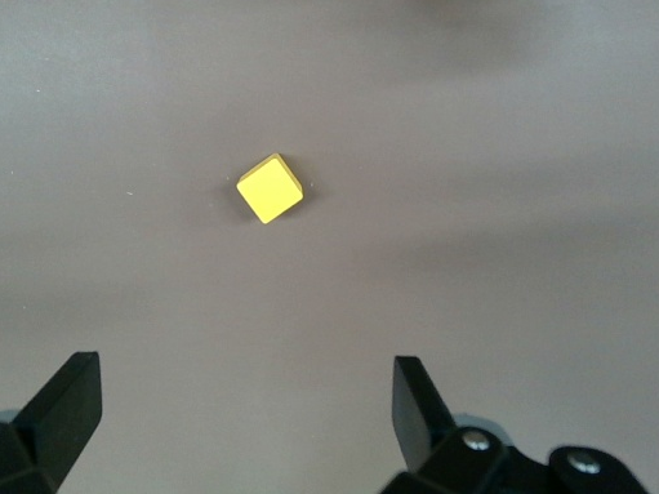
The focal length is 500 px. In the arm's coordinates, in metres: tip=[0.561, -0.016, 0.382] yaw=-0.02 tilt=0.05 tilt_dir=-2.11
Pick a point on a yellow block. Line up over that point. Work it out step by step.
Yellow block: pixel (271, 190)
Going straight down, the gripper lands at: (278, 194)
Error right in the image: about -0.006 m
Error up in the image: about 0.004 m
Image right, in the arm's axes = (cos(yaw), sin(yaw)) = (cos(-0.02), sin(-0.02)) = (1.000, -0.020)
Image up, in the arm's axes = (-sin(yaw), cos(yaw)) = (0.020, 1.000)
Move = error right * image right + error up * image up = -0.006 * (1.000, -0.020) + 0.004 * (0.020, 1.000) = (-0.006, 0.004) m
Goal = tip + move = (0.561, -0.016) + (-0.006, 0.004) = (0.555, -0.012) m
Length of the move = sqrt((-0.006)^2 + 0.004^2) = 0.007 m
Lined up before moving (within 0.02 m)? 0.007 < 0.02, so yes
